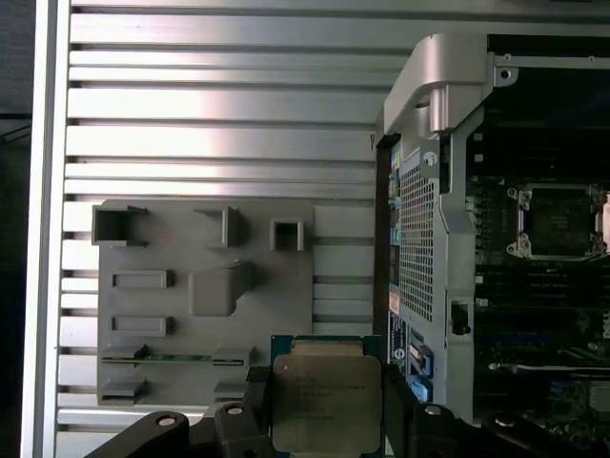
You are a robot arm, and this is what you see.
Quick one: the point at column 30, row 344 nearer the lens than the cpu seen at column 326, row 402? No.
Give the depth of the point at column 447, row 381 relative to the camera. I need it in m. 0.217 m.
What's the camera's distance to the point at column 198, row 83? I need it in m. 0.395 m.
